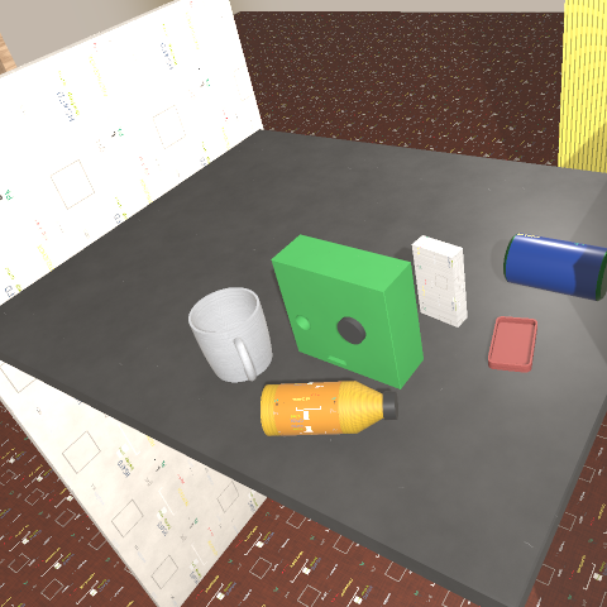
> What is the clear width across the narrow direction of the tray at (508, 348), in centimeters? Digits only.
4
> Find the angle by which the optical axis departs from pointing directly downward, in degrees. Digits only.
53
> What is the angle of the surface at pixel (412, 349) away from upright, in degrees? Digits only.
0
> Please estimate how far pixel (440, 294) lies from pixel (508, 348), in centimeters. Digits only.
10
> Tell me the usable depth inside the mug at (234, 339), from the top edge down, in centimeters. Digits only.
8
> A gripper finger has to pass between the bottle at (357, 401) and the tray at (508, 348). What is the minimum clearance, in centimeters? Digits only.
12
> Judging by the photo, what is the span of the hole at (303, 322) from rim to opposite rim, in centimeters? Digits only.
2
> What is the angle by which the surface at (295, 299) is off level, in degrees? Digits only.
90
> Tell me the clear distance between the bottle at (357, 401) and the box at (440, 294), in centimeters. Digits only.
15
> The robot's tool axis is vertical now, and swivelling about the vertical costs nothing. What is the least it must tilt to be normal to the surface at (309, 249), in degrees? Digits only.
0
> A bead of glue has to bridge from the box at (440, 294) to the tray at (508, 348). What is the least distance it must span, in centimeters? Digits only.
4
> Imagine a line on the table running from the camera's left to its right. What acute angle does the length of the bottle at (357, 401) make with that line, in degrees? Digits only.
9
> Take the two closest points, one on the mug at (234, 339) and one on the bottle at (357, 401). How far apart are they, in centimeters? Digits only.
3
